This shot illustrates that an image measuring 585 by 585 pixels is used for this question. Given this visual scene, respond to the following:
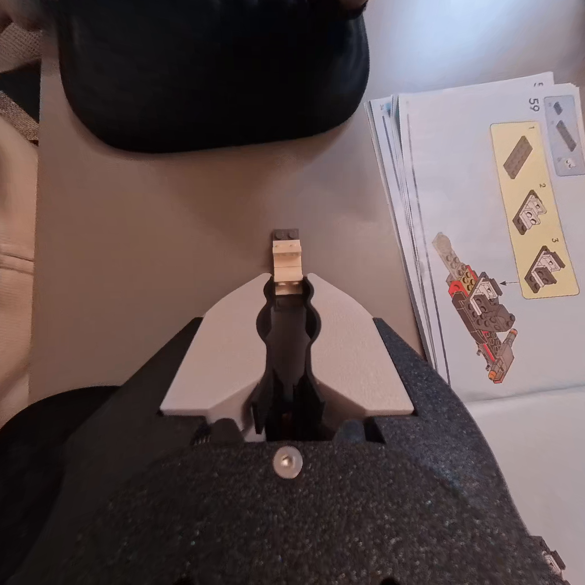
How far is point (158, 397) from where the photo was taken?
0.066 m

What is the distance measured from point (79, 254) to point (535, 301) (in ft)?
0.904

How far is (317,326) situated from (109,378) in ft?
0.414

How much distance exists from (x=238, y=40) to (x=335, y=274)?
146 millimetres

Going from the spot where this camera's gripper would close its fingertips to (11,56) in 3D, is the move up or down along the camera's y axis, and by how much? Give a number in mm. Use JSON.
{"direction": "up", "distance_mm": 205}

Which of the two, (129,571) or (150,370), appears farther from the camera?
(150,370)

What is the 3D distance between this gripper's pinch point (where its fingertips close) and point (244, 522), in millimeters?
113

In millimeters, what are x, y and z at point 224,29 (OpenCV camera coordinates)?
(-39, -152, 142)

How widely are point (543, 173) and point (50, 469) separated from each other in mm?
323

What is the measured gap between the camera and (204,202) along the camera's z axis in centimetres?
15.2

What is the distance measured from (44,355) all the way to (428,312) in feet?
0.730

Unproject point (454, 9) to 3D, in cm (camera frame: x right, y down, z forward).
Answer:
(11.3, -19.7, 17.1)

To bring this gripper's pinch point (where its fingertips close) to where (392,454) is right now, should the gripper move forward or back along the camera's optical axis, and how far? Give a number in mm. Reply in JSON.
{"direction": "back", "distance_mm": 93}

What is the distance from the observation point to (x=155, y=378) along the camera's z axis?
7.1 centimetres

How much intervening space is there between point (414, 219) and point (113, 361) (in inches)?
7.79

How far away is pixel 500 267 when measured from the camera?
15.2cm

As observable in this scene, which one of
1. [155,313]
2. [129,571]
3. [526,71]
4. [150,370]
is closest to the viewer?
[129,571]

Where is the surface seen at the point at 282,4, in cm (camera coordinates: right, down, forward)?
(-0.6, -17.0, 14.5)

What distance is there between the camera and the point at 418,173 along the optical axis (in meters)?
0.157

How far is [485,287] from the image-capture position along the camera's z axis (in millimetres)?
150

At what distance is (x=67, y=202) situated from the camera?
0.486 feet

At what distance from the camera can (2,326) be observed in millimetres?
136

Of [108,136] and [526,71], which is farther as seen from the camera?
[526,71]

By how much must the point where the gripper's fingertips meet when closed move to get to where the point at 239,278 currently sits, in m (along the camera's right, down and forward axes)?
(-0.030, 0.000, 0.003)

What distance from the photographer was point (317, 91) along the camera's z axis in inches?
5.65

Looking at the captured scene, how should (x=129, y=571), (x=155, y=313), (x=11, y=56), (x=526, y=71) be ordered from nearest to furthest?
(x=129, y=571) < (x=155, y=313) < (x=526, y=71) < (x=11, y=56)
